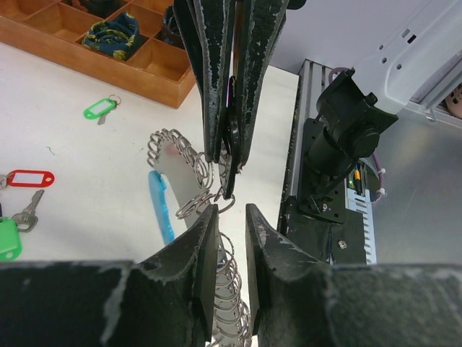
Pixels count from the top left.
If the robot kept only the left half of the image, would the red-tagged key at 32,178 still be visible?
A) no
B) yes
B

Suppose the small key at 26,220 is slid to the right in the camera's view while the gripper stays still. Relative to the gripper, is the small key at 26,220 moving toward it or away from it?
A) toward it
B) away from it
A

Would it be wrong to say the gripper is to the left of the red-tagged key at 32,178 in the wrist camera image?
A) no
B) yes
B

